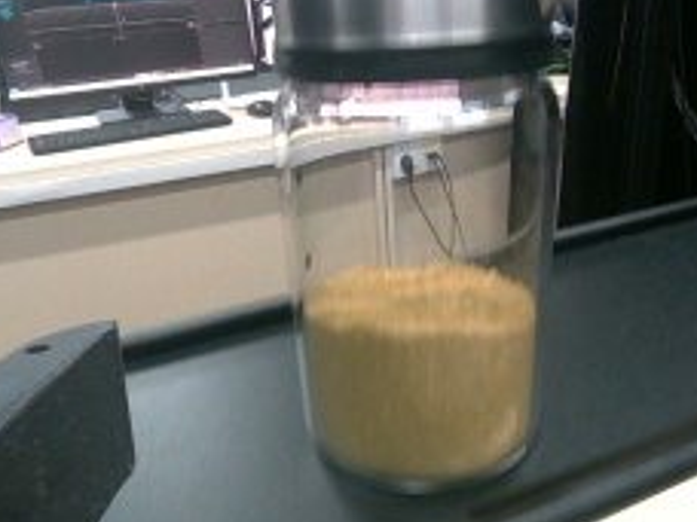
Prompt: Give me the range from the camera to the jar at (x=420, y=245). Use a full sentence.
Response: The depth of the jar at (x=420, y=245) is 164 mm.

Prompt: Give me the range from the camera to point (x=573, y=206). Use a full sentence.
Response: The depth of point (x=573, y=206) is 1446 mm.

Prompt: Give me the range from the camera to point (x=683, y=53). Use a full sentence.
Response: The depth of point (x=683, y=53) is 1247 mm.

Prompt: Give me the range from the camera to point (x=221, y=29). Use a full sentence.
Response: The depth of point (x=221, y=29) is 1780 mm.

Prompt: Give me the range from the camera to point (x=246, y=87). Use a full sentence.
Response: The depth of point (x=246, y=87) is 1910 mm.

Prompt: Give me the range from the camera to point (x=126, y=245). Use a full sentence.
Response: The depth of point (x=126, y=245) is 1417 mm.

